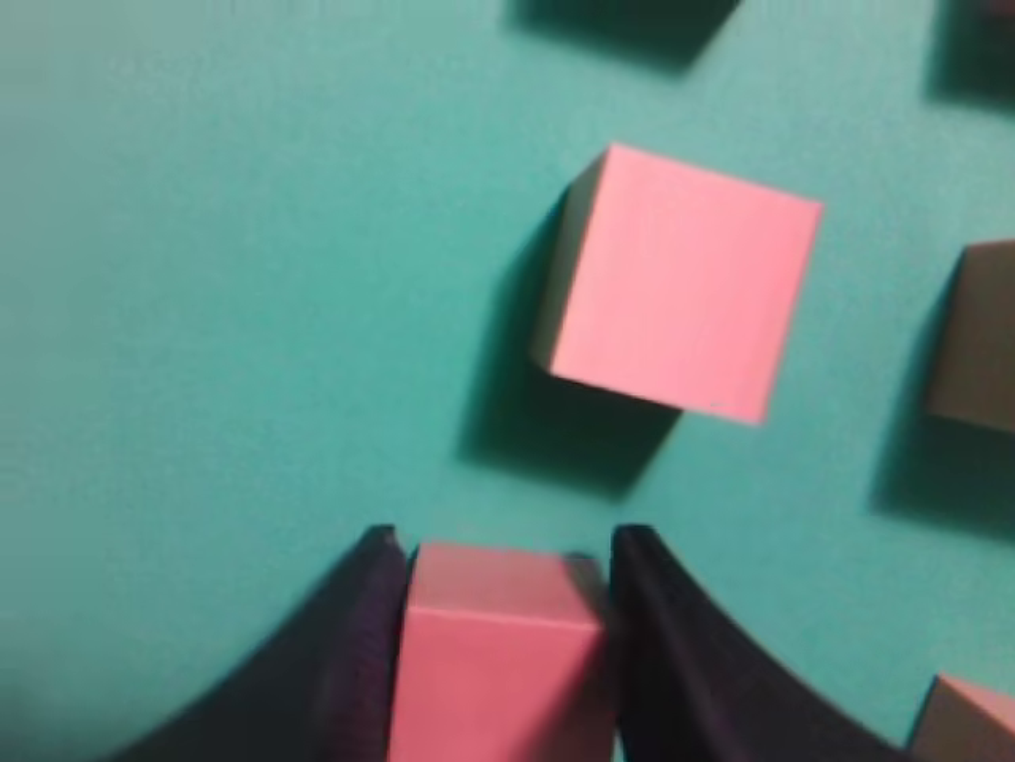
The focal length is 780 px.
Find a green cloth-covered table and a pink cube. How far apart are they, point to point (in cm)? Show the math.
Green cloth-covered table: pixel (240, 286), depth ≈ 11.5 cm
Pink cube: pixel (500, 658), depth ≈ 9.5 cm
Difference in the image plane ≈ 6.1 cm
Depth difference = 11.5 - 9.5 = 2.0 cm
Distance = √(difference in the image plane² + depth difference²) = √(6.1² + 2.0²) = 6.4 cm
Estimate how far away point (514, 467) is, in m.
0.122
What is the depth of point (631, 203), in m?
0.093
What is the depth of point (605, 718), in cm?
9.7
